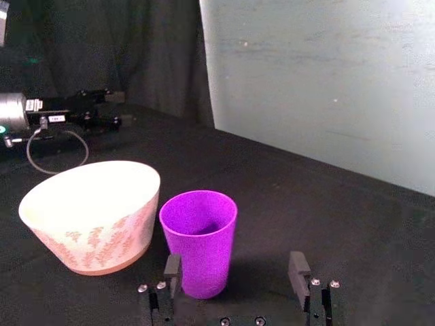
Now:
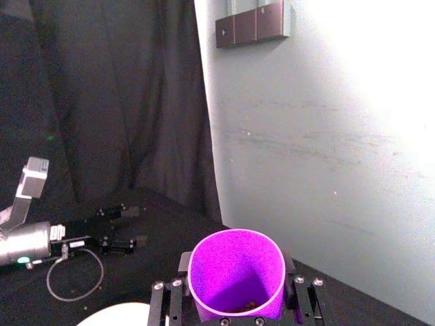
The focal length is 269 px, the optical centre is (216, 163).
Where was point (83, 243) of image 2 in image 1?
[63, 118]
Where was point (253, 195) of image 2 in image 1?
[249, 114]
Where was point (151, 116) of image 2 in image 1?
[139, 24]
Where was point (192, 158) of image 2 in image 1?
[184, 75]
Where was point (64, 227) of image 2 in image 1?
[41, 101]
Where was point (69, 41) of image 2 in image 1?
out of view
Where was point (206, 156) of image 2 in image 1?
[200, 71]
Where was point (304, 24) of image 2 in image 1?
out of view
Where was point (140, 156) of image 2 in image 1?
[129, 71]
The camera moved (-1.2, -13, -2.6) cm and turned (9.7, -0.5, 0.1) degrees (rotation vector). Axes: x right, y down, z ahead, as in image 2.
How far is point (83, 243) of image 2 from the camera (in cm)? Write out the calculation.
In image 1: (63, 118)
Lens distortion: small
Corrected for the turn = (63, 118) rotated by (-9.7, 0.5, -0.1) degrees = (68, 164)
Parallax in y = 164 - 243 = -79 px
Pixels from centre = 164 - 163 = 1 px
Depth = (focal length · move down - pixels from centre · move ahead) / parallax = (269 · (-13) - 1 · (-2.6)) / (-79) = (-3497 - (-2.6)) / (-79) = -3494.4 / (-79) = 44.2 cm
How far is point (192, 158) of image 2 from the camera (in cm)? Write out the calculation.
In image 1: (184, 75)
Lens distortion: small
Corrected for the turn = (184, 75) rotated by (-9.7, 0.5, -0.1) degrees = (187, 123)
Parallax in y = 123 - 158 = -35 px
Pixels from centre = 123 - 163 = -40 px
Depth = (focal length · move down - pixels from centre · move ahead) / parallax = (269 · (-13) - (-40) · (-2.6)) / (-35) = (-3497 - 104) / (-35) = -3601 / (-35) = 102.9 cm
